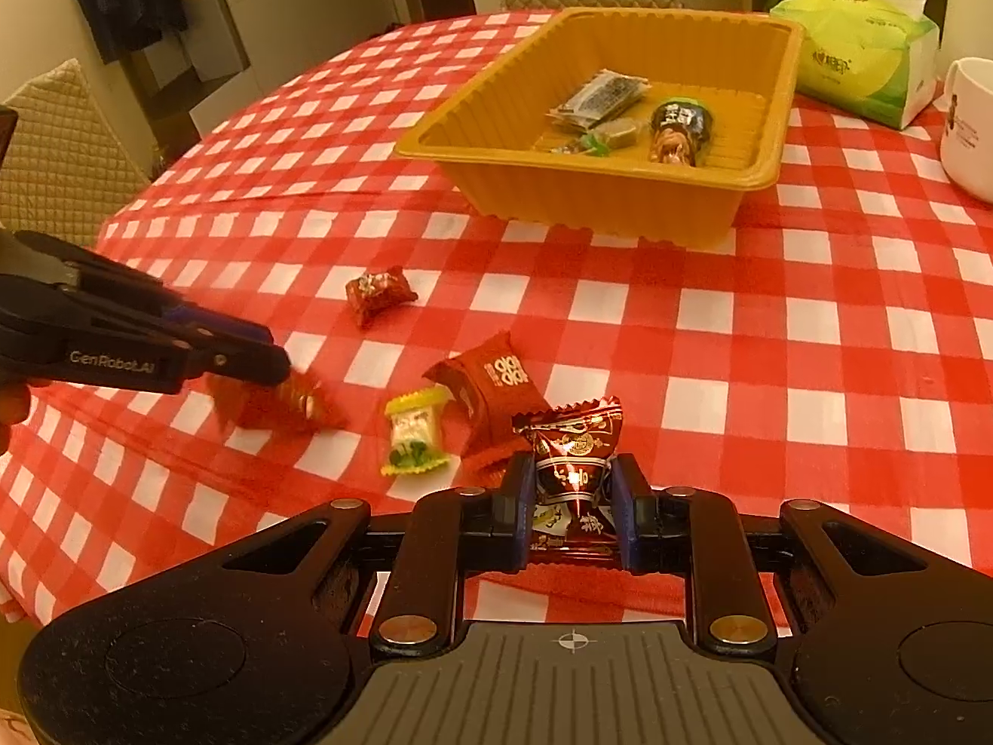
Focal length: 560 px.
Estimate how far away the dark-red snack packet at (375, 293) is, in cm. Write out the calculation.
Physical span ≈ 3.6 cm
Edges: (351, 308), (405, 277)
Span in pixels = √((405 - 351)² + (308 - 277)²) = 62 px
Depth = focal length × physical span / span in pixels = 560 × 3.6 / 62 = 32.5 cm
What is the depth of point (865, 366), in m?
0.245
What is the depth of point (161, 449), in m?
0.260
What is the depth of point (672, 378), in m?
0.257
